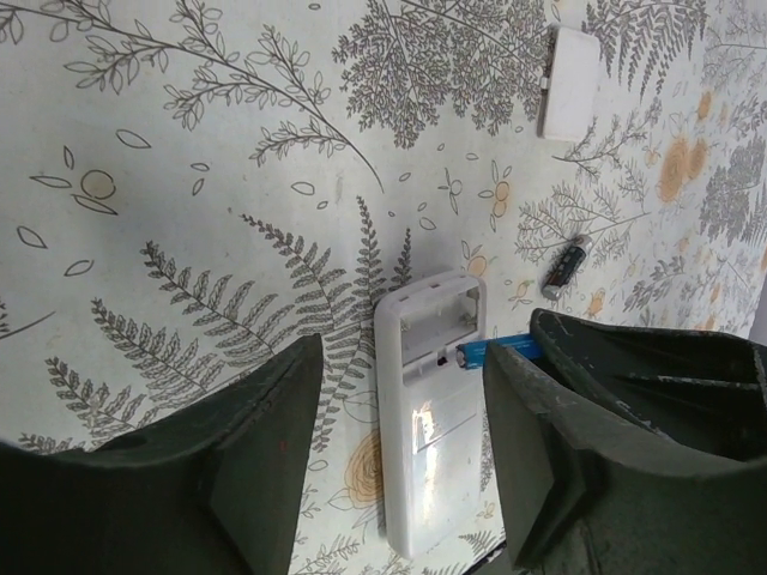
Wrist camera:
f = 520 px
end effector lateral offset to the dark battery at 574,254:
0.09 m to the right
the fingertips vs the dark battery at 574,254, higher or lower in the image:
lower
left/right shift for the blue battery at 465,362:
0.02 m to the right
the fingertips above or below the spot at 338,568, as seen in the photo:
above
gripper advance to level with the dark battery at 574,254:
0.12 m
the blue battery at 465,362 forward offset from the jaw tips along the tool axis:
0.02 m
